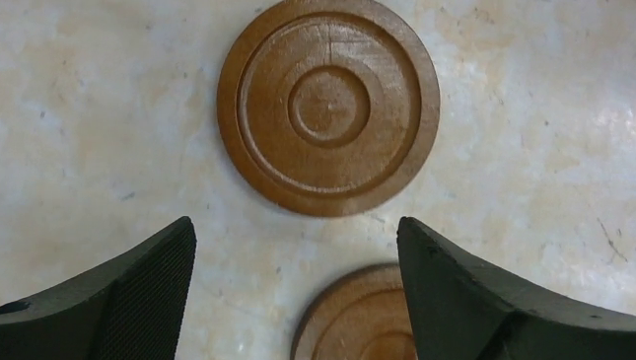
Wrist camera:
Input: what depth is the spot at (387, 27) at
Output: 20.7 centimeters
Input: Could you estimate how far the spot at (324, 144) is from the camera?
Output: 21.3 centimeters
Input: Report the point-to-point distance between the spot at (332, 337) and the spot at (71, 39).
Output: 19.7 centimeters
